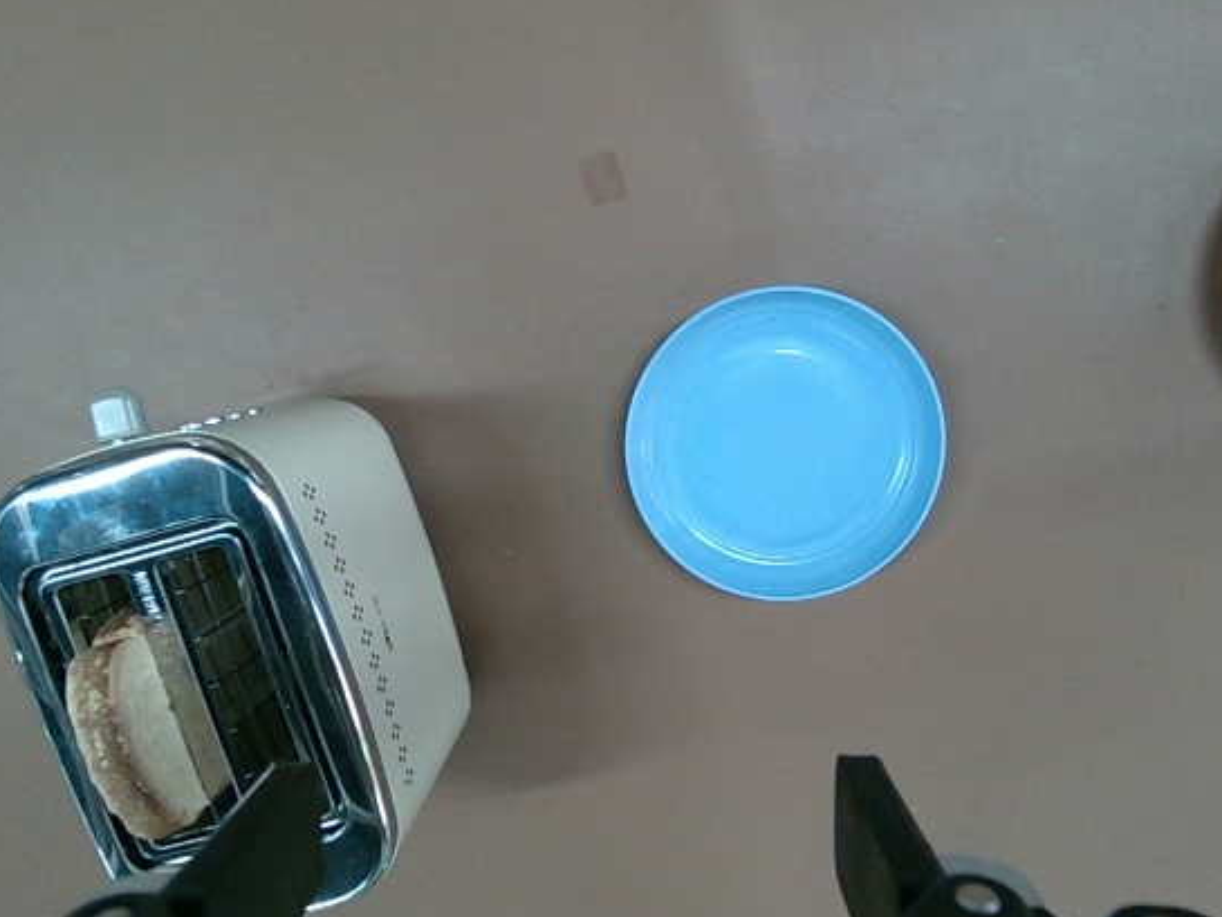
Would the right arm have the shorter reach to the toaster, if arms stood at the photo's left and right edges? no
Suppose you stand behind the camera facing the same way. Which shoulder, left or right, is the toaster farther from? right
